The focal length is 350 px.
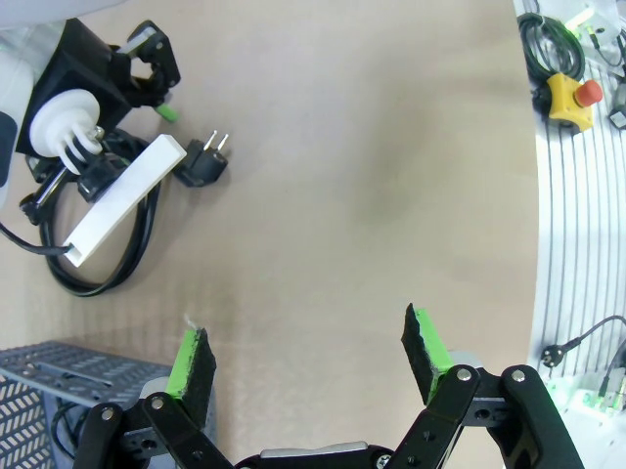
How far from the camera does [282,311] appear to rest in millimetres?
298

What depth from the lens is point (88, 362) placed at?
0.249 metres

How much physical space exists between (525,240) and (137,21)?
486mm

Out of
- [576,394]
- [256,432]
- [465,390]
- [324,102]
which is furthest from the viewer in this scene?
[576,394]

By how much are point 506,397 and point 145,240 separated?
0.940 ft

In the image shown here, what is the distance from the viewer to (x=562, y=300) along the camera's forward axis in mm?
434

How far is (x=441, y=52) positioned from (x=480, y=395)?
36.2 cm

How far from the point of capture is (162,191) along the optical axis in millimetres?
304

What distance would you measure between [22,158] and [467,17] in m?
0.547

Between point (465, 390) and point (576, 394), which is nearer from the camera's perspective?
point (465, 390)

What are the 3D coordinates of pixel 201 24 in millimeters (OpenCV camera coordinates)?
(-113, -234, 321)

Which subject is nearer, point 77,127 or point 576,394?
point 77,127

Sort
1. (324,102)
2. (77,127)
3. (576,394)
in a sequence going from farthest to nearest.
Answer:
(576,394)
(324,102)
(77,127)

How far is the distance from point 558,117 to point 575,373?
0.400 metres

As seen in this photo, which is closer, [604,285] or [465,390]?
[465,390]

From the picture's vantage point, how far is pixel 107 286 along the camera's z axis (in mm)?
283

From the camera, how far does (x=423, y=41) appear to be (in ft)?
1.082

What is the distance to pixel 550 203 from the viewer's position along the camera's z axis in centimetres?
45.1

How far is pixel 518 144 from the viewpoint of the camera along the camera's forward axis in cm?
32.2

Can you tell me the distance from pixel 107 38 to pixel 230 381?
1.290 feet

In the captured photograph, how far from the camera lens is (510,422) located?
8.4 centimetres

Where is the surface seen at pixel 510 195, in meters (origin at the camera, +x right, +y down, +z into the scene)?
(0.205, -0.047, 0.315)

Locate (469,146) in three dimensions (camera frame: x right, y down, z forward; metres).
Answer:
(0.162, -0.095, 0.318)
